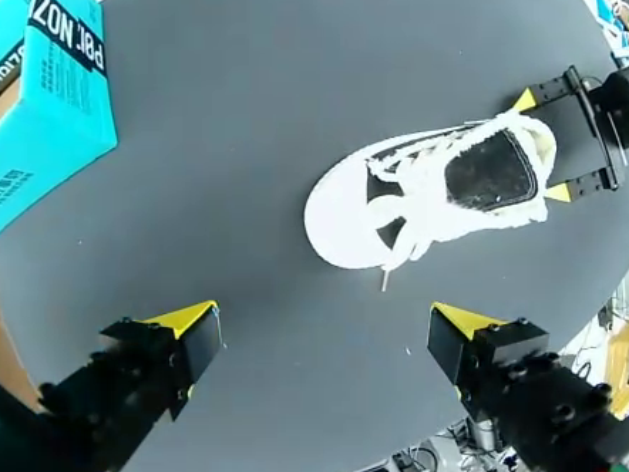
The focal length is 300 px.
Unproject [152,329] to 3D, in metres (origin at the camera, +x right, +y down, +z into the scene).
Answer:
(-0.047, 0.029, 0.077)

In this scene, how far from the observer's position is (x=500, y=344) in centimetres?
6.6

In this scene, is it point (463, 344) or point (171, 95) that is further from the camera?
point (171, 95)

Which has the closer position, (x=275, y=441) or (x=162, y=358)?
(x=162, y=358)

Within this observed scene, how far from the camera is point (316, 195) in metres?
0.239

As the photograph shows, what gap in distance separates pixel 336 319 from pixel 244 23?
313mm

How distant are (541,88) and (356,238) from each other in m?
0.249

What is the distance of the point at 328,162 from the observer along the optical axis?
0.865ft

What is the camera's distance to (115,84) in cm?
24.7

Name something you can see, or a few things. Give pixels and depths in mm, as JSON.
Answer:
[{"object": "shoe", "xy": [429, 189], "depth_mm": 185}]

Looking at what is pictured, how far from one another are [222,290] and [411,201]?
0.182 meters

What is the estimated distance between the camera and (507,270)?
0.280 metres

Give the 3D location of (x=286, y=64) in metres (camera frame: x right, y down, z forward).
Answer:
(-0.028, -0.164, 0.256)

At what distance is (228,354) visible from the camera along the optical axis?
27.1 cm

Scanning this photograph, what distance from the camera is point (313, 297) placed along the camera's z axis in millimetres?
271

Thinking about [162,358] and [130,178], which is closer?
[162,358]

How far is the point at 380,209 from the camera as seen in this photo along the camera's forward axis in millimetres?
204

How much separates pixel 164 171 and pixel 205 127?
0.058m
